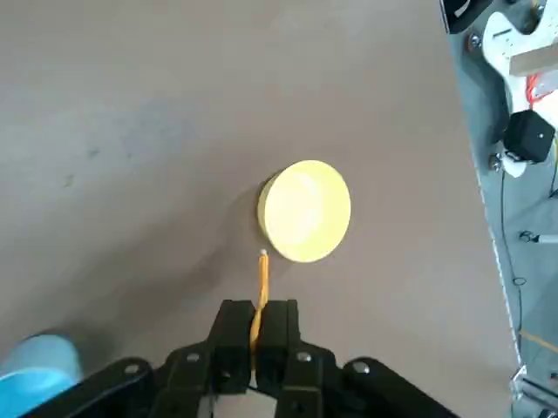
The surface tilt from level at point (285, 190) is 4°.
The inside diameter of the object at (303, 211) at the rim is 111 millimeters.
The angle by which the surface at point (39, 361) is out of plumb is 8°.
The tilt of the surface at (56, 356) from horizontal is 83°.
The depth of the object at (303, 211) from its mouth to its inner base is 43 millimeters.
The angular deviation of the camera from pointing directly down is 29°.
